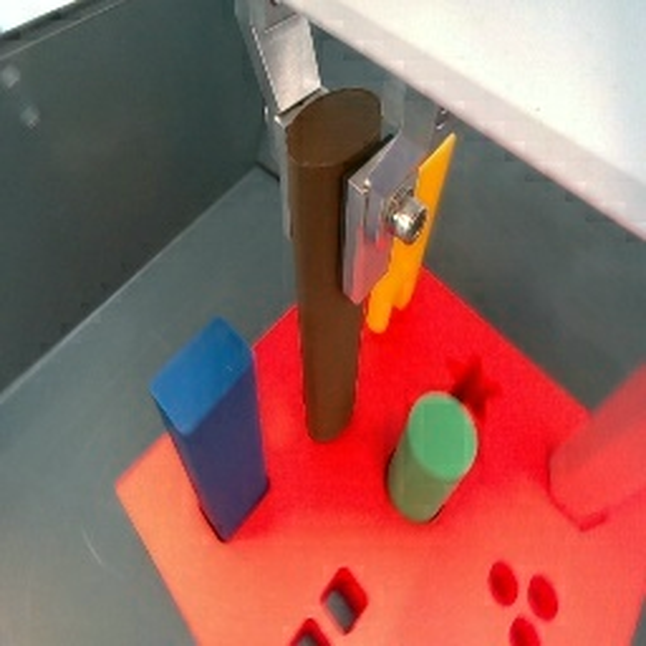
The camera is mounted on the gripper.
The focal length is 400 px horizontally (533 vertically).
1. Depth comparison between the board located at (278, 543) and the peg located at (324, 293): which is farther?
The board is more distant.
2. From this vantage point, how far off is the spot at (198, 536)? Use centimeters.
That's 21 centimeters.
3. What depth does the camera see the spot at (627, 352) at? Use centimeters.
That's 29 centimeters.
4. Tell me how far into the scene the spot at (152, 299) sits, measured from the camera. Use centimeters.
Looks like 34 centimeters.
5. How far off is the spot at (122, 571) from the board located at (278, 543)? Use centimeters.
I get 11 centimeters.
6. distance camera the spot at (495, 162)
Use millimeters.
318 millimeters.
